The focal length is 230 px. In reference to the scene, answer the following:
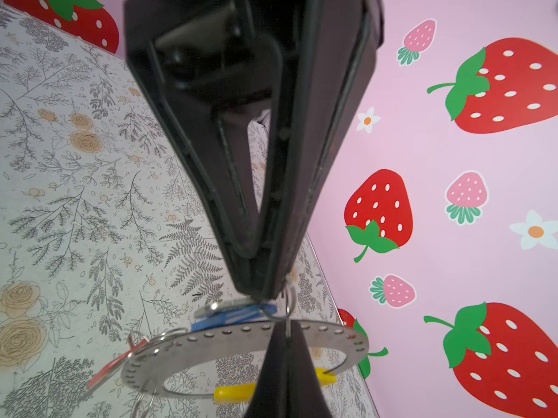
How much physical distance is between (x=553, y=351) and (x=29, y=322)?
0.71 m

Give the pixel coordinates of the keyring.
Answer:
(210, 341)

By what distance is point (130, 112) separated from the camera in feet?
1.52

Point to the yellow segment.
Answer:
[232, 393]

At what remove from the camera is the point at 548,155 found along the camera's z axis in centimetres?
37.8

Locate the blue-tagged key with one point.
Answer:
(232, 317)

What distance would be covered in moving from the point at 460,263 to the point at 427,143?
244mm

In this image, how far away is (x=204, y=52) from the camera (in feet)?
0.21

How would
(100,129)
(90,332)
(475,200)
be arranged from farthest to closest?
(475,200)
(100,129)
(90,332)

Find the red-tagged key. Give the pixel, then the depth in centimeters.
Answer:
[112, 365], 26.6 centimeters

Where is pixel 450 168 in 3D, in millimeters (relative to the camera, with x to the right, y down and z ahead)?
(358, -80, 471)

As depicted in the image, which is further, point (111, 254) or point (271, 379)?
point (111, 254)

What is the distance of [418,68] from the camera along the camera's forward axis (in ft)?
1.73

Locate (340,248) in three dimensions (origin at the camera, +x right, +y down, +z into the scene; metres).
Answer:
(0.167, 0.098, 0.623)

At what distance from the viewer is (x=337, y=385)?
1.534 ft

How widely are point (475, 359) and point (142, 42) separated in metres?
0.62

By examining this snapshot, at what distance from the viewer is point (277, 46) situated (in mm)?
48

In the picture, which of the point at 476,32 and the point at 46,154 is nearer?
the point at 46,154

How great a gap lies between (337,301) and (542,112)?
1.784ft

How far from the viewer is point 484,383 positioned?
41.5 cm

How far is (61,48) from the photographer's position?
431 millimetres
